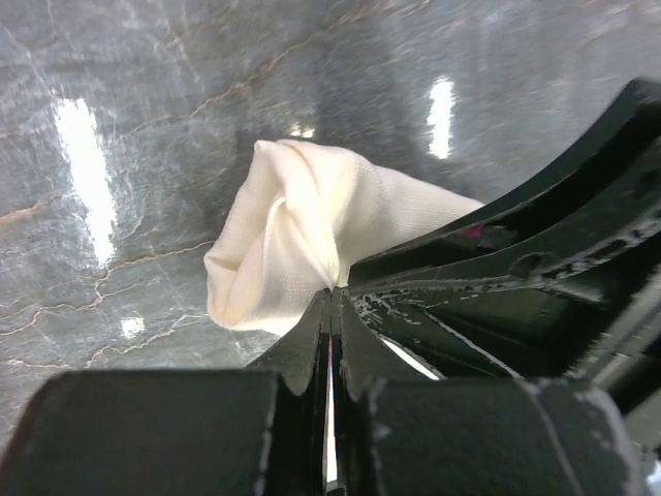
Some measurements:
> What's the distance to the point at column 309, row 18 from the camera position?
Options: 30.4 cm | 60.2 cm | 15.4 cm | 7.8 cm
15.4 cm
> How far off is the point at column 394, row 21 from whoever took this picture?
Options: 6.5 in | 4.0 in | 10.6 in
6.5 in
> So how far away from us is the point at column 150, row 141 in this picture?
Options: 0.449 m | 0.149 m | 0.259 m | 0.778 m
0.149 m
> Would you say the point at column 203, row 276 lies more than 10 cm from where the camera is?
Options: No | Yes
Yes
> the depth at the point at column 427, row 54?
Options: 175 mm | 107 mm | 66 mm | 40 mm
175 mm
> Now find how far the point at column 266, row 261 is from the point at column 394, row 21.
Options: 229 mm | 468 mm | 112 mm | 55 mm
112 mm
